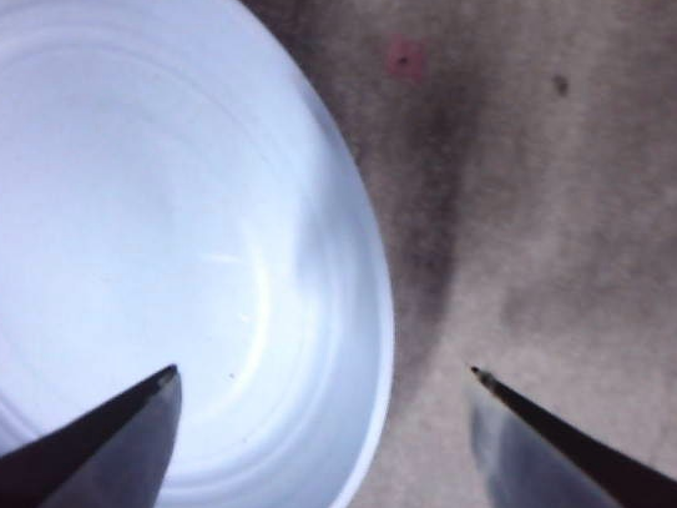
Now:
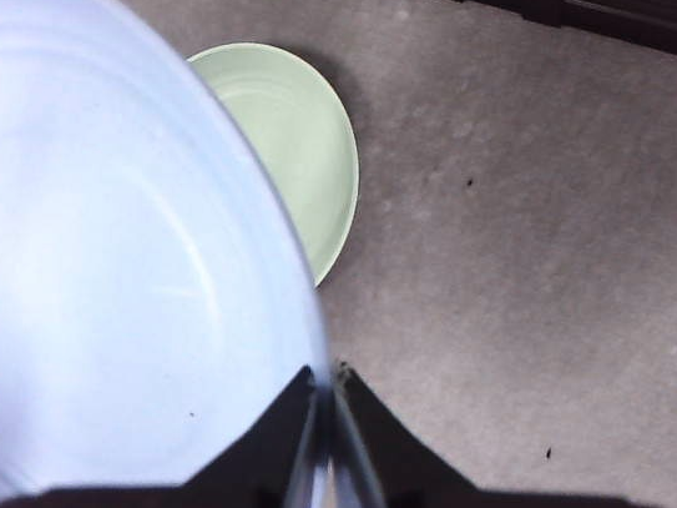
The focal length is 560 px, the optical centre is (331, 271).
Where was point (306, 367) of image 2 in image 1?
on the gripper
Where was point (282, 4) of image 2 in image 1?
out of view
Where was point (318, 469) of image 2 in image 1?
on the gripper
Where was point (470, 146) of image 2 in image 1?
out of view
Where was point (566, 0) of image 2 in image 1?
out of view
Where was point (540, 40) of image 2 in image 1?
out of view
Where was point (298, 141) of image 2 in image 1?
out of view
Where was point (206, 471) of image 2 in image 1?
on the gripper
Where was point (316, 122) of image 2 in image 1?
out of view
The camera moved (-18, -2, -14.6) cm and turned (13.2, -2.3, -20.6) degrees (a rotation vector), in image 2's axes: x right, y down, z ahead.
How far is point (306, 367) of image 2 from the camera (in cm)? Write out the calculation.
In image 1: it moves with the camera, so can't triangulate
Depth ≈ 12.8 cm
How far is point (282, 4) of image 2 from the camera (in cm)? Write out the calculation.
In image 1: out of view, so can't triangulate
Depth ≈ 41.1 cm
